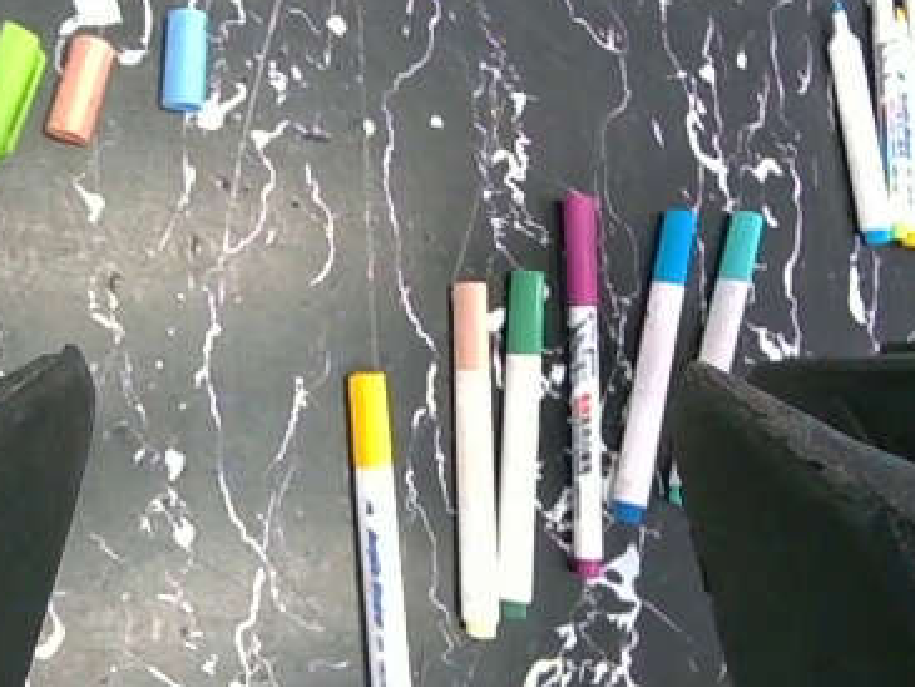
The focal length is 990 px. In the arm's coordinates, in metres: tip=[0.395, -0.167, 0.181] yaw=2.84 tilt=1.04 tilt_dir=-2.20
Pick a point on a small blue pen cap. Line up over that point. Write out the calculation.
Small blue pen cap: pixel (186, 61)
Where the gripper would land: (123, 359)
Gap right in the image ≈ 0.014 m
Gap up in the image ≈ 0.091 m
Image right, in the arm's axes = (cos(yaw), sin(yaw)) = (cos(2.84), sin(2.84)) = (-0.955, 0.297)
Image up, in the arm's axes = (-sin(yaw), cos(yaw)) = (-0.297, -0.955)
Move = gap right × image right + gap up × image up = 0.014 × (-0.955, 0.297) + 0.091 × (-0.297, -0.955) = (-0.040, -0.083) m
New position = tip + move = (0.395, -0.167) + (-0.040, -0.083) = (0.355, -0.250) m
Length of the move = √((-0.040)² + (-0.083)²) = 0.092 m
Lined up before the move (within 0.02 m)? 0.092 ≥ 0.02, so no
